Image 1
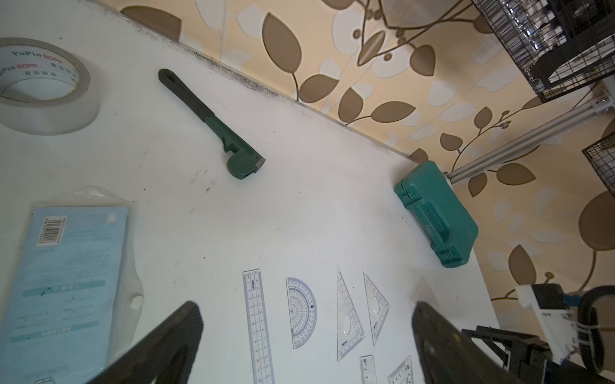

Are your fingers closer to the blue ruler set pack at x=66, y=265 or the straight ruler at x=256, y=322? straight ruler
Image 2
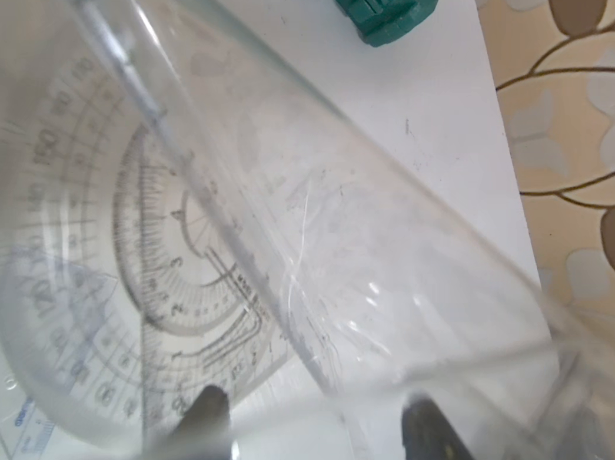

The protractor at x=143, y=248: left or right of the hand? left
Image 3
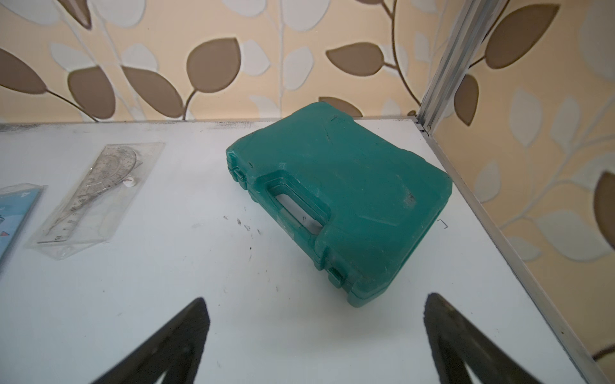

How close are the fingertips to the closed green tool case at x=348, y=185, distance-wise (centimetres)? 16.7
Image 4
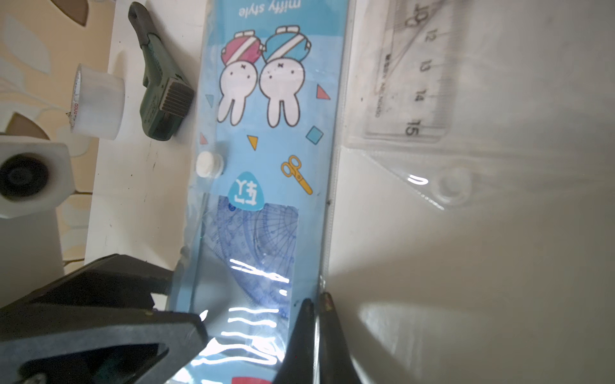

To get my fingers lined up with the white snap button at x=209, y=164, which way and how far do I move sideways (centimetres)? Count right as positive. -5.9
